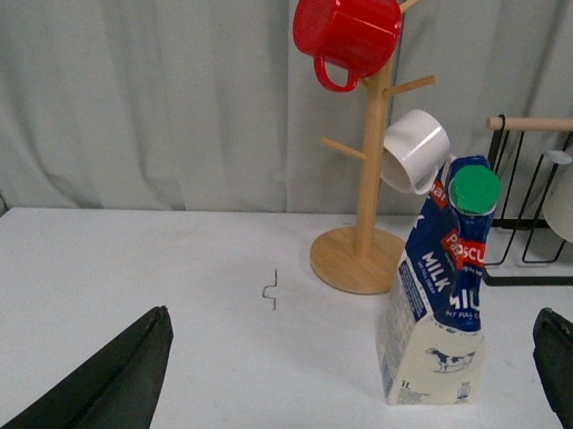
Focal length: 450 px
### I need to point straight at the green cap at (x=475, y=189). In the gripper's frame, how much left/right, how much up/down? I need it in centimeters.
The gripper should go 10.0 centimetres right and 5.5 centimetres down.

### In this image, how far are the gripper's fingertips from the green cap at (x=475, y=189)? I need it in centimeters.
Close to 20.9 centimetres.

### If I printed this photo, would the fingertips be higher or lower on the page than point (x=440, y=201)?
In the photo, the fingertips appear lower than point (x=440, y=201).

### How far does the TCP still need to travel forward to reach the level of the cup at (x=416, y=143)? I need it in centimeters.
About 36.7 centimetres.

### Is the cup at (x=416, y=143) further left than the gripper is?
No

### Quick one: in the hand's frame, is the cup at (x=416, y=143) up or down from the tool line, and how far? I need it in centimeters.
In the gripper's own frame, the vertical correction needed to align with the cup at (x=416, y=143) is 9.7 centimetres down.

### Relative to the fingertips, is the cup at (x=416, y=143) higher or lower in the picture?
The cup at (x=416, y=143) is higher in the picture.

